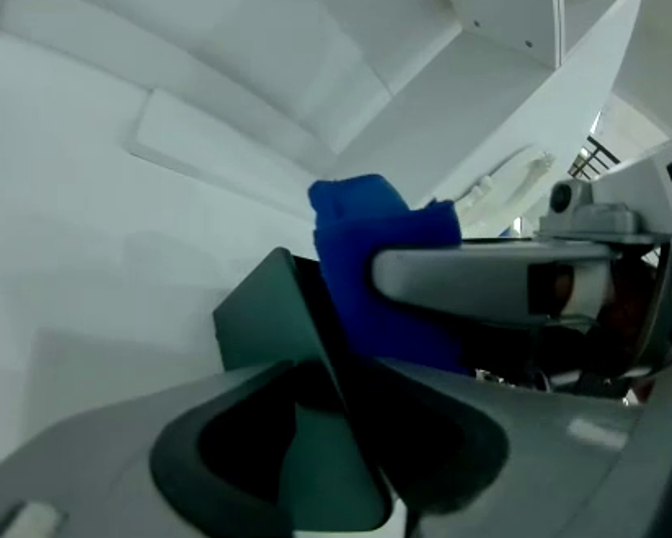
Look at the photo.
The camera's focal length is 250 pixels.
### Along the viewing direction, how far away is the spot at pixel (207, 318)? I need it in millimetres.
161mm

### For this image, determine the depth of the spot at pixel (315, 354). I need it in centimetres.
11.5cm

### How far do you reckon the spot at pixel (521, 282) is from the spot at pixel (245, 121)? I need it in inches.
18.1in

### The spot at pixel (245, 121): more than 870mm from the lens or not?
no

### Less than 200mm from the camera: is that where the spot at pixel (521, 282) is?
yes

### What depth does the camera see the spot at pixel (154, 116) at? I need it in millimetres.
215mm

